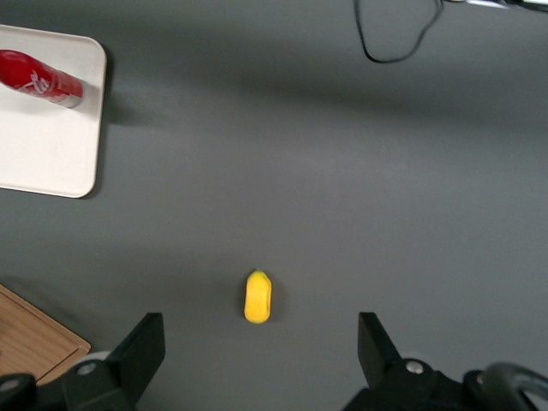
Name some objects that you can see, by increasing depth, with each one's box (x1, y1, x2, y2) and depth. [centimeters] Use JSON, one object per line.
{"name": "red bottle", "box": [0, 50, 83, 108], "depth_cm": 43.0}
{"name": "brown wooden box", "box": [0, 285, 91, 384], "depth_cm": 52.1}
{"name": "yellow oblong object", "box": [244, 271, 271, 324], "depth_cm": 53.3}
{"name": "white tray", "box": [0, 25, 106, 198], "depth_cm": 56.0}

